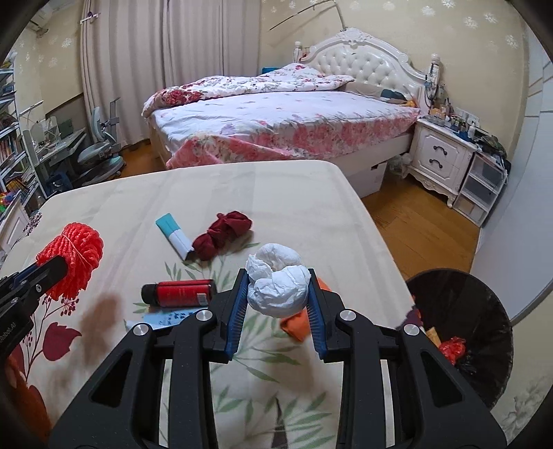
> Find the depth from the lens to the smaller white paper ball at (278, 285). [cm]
Roughly 9.6 centimetres
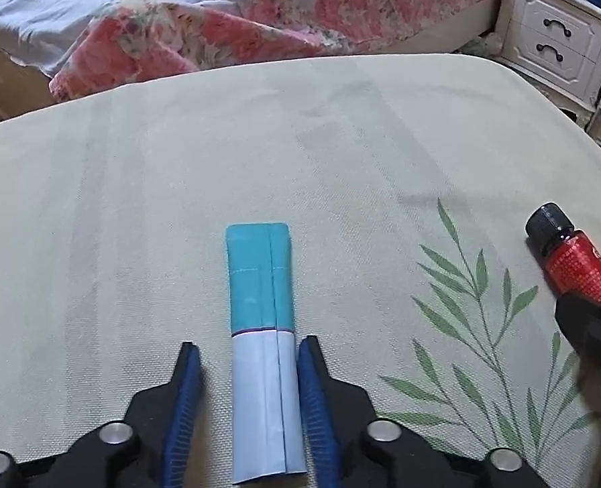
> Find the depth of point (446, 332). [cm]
Roughly 13.5 centimetres
